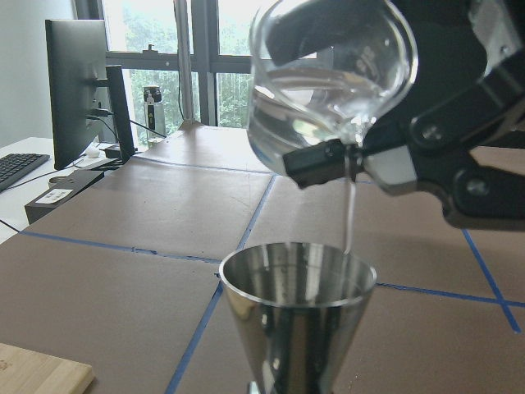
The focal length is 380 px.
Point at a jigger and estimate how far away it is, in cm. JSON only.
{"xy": [316, 316], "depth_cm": 18.0}
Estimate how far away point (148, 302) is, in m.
0.528
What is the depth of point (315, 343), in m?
0.189
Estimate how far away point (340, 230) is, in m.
0.721
